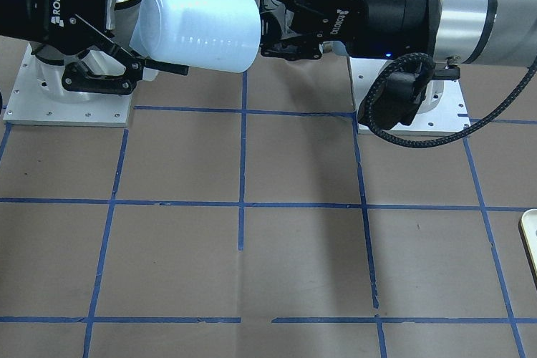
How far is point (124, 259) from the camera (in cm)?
89.9
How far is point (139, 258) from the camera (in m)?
0.903
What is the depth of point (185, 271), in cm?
89.5
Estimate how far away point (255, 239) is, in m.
0.934
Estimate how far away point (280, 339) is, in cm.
83.7
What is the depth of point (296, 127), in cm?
107.6
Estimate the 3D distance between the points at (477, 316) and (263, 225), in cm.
41.8
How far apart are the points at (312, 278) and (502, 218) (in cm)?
40.5
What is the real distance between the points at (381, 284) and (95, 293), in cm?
50.4
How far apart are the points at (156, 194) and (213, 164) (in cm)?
13.0
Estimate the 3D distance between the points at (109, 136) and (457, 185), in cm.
72.4
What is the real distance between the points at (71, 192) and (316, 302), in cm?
51.6
